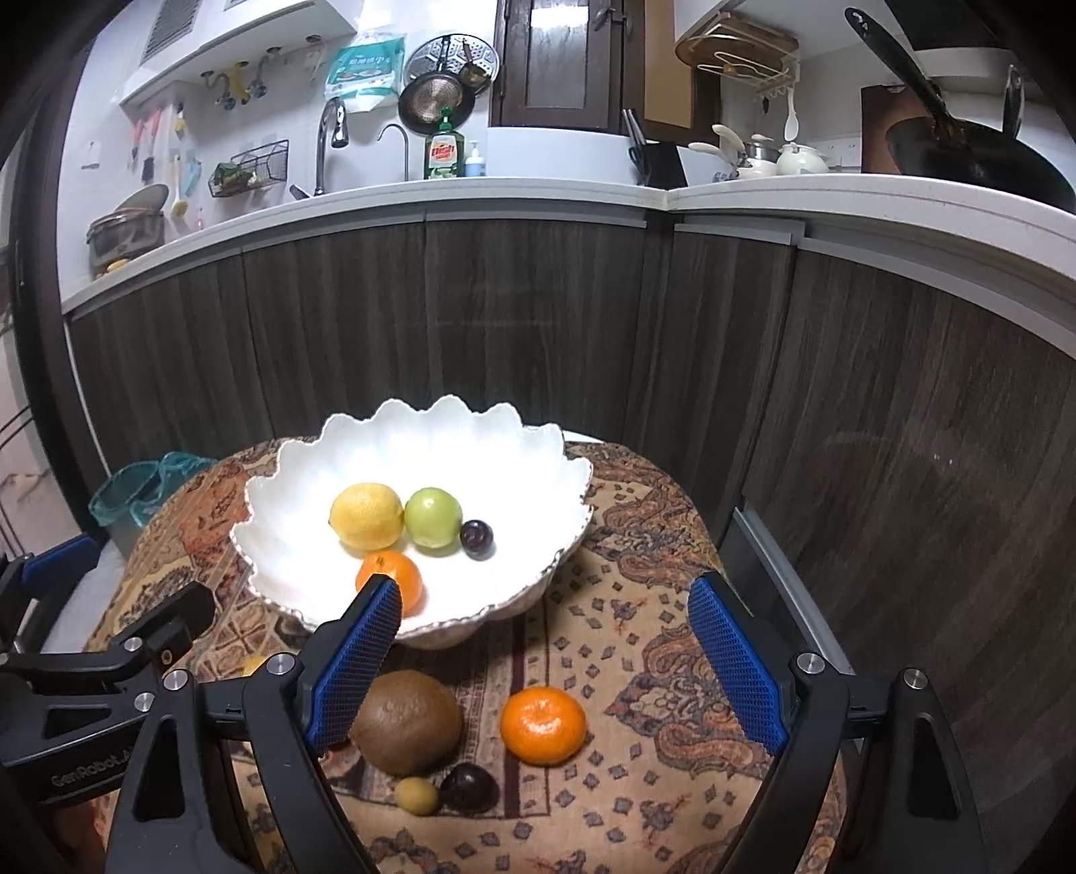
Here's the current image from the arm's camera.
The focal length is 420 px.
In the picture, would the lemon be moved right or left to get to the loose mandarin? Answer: Right
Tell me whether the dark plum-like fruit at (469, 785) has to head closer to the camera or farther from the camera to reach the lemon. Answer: Farther
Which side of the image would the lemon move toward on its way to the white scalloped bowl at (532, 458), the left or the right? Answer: Right
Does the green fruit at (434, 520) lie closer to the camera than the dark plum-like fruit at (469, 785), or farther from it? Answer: Farther
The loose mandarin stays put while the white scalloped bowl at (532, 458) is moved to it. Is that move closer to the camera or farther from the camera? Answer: Closer
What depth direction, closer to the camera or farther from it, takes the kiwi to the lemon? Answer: Farther
